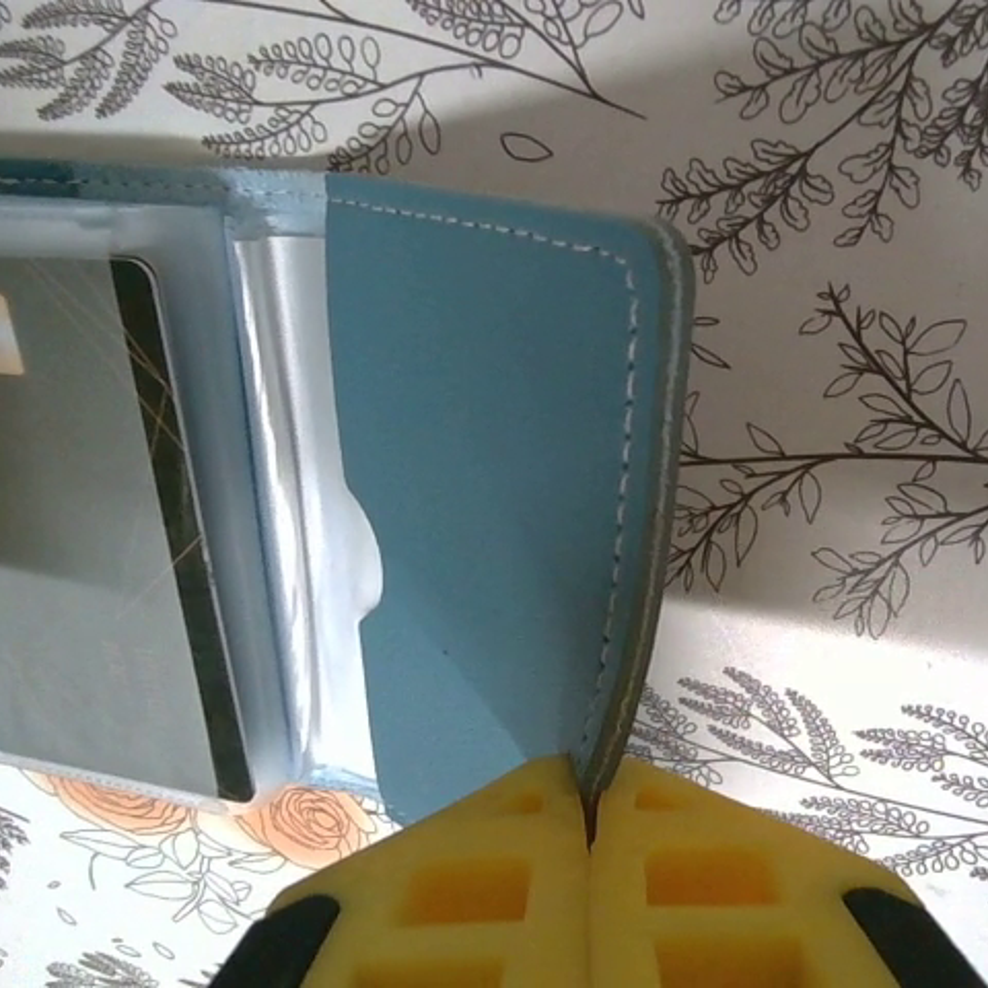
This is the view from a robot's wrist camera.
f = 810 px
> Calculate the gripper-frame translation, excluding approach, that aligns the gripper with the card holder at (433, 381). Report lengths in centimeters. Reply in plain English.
The sideways and vertical offset from the gripper's axis to the card holder at (433, 381) is 1.8 cm to the left and 4.3 cm up.
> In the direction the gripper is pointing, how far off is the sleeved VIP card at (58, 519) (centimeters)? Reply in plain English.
The gripper's remaining advance to be level with the sleeved VIP card at (58, 519) is 3.2 cm.
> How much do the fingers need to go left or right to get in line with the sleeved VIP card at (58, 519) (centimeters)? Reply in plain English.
The arm's lateral step to align the jaws with the sleeved VIP card at (58, 519) is 7.5 cm to the left.
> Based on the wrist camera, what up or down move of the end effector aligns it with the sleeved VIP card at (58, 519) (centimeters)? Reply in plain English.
Looking through the wrist camera, the vertical separation between the gripper's forward line and the sleeved VIP card at (58, 519) is 2.0 cm up.
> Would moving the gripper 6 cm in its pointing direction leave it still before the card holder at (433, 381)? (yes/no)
No
